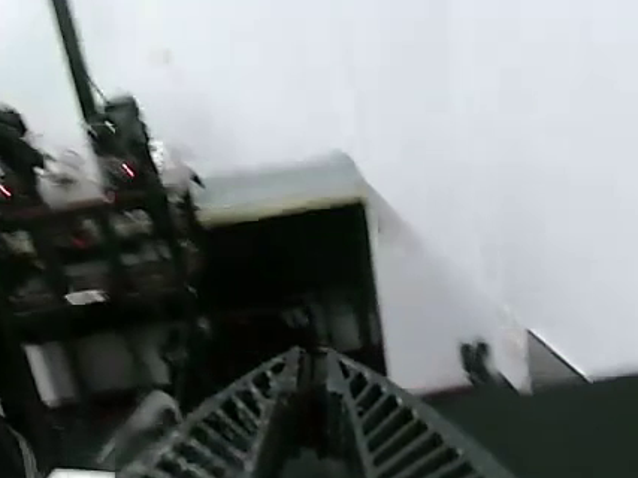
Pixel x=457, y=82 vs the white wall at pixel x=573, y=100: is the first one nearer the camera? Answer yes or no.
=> No
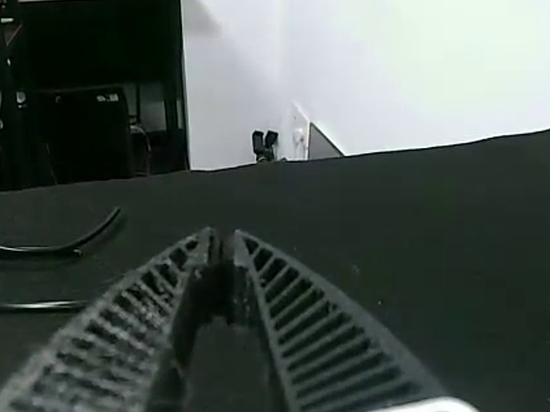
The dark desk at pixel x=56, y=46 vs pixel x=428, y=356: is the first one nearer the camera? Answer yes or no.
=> No
